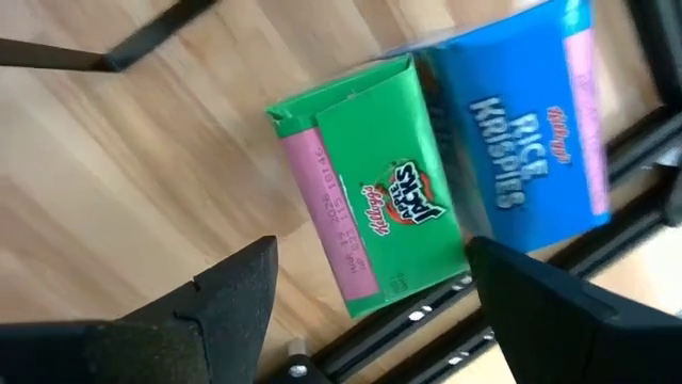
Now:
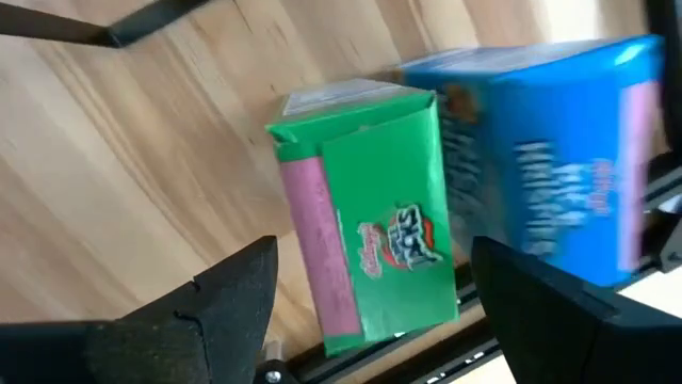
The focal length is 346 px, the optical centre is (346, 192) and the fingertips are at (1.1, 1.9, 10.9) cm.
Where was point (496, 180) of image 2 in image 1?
[462, 141]
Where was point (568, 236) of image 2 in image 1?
[535, 185]
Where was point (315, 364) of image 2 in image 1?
[342, 351]
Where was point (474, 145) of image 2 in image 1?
[443, 114]
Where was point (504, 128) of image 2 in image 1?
[458, 90]
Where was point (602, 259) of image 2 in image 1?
[572, 205]
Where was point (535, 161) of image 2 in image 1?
[490, 117]
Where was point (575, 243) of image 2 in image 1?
[544, 192]
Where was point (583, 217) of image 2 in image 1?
[545, 165]
